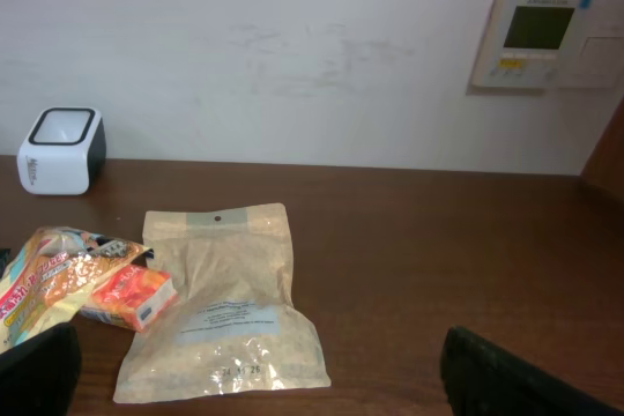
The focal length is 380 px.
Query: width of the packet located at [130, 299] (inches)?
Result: I'd put it at 2.2in.
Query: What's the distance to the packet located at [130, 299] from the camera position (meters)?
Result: Maybe 0.295m.
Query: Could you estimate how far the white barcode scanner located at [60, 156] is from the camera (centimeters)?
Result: Around 48.5cm.
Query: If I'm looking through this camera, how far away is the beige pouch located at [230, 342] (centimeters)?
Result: Looks like 26.4cm.
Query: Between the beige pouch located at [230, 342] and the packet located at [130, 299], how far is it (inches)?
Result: roughly 3.6in
